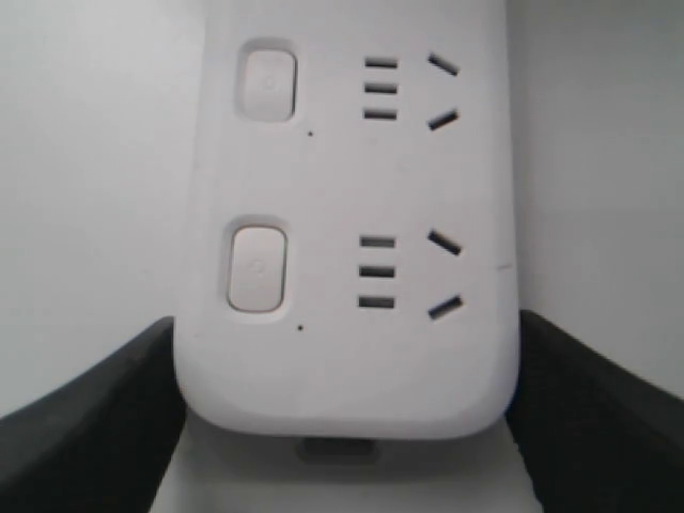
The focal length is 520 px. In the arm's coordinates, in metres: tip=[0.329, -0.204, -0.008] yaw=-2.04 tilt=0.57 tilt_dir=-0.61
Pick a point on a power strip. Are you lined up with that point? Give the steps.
Power strip: pixel (352, 193)
Where the gripper would land: (347, 373)
Offset right in the picture ≈ -0.001 m
Offset up in the picture ≈ 0.037 m
Picture right, in the arm's axes = (cos(yaw), sin(yaw)) = (cos(-2.04), sin(-2.04)) = (-0.452, -0.892)
Picture up, in the arm's axes = (-sin(yaw), cos(yaw)) = (0.892, -0.452)
Move = offset right × picture right + offset up × picture up = -0.001 × (-0.452, -0.892) + 0.037 × (0.892, -0.452) = (0.033, -0.016) m
Target = tip + move = (0.329, -0.204) + (0.033, -0.016) = (0.362, -0.220) m
Length of the move = √(0.033² + (-0.016)²) = 0.037 m
Lined up (within 0.02 m)? 0.037 ≥ 0.02, so no
